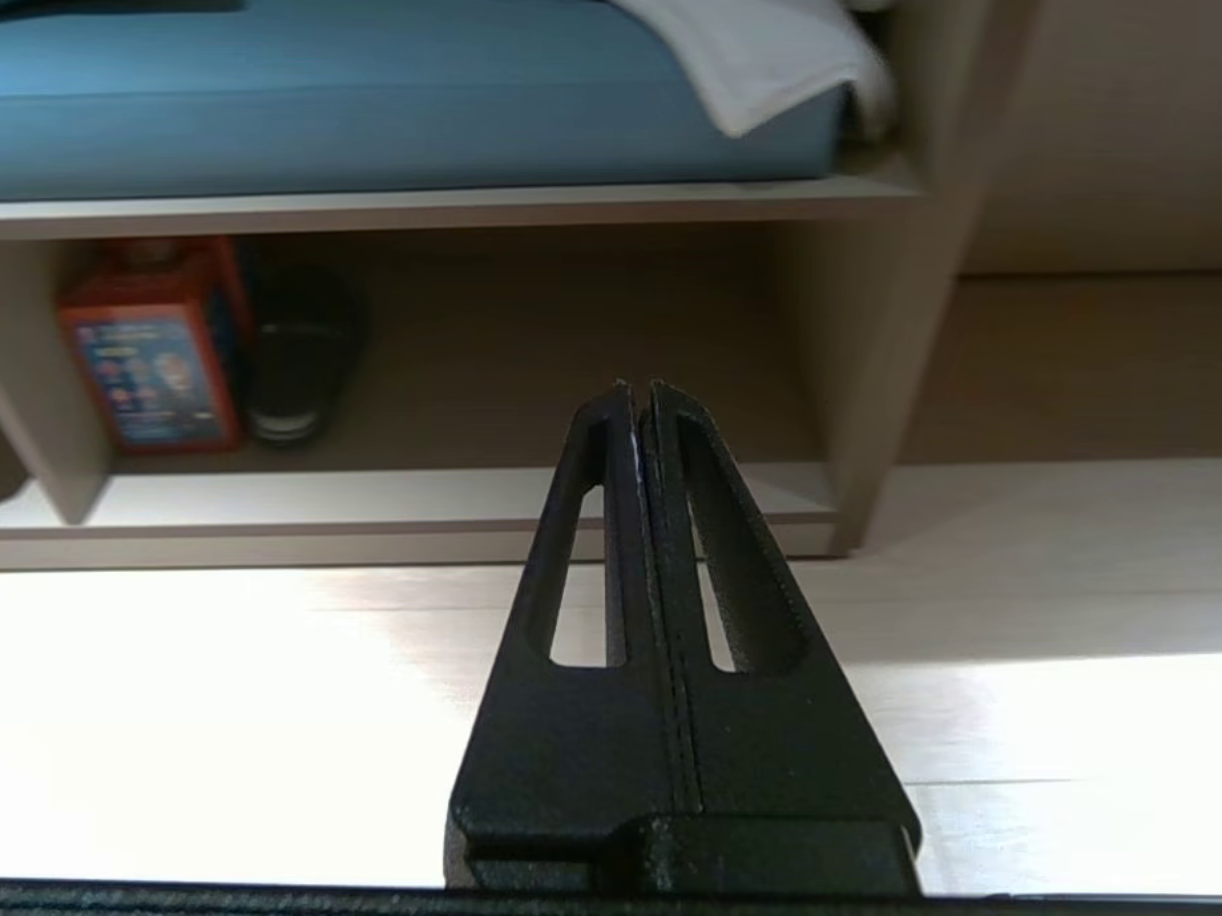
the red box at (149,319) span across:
15.3 centimeters.
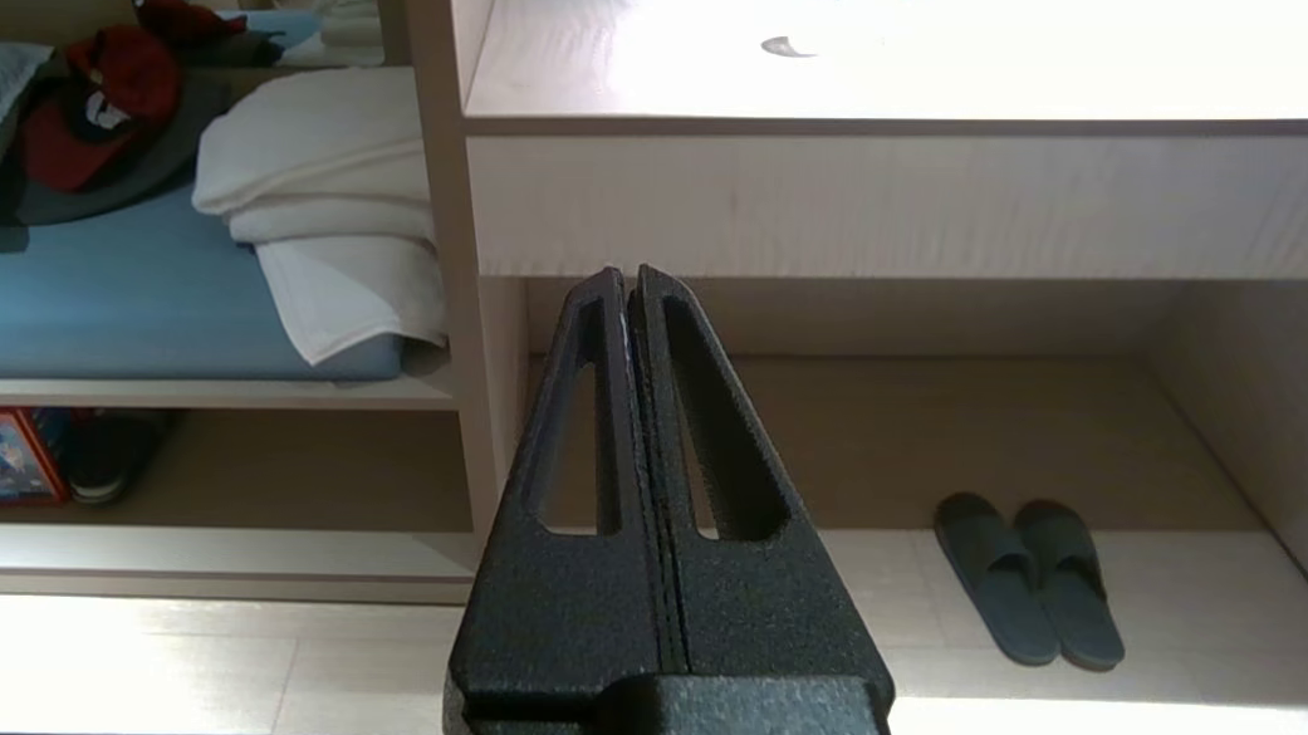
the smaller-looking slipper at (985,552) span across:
10.2 centimeters.
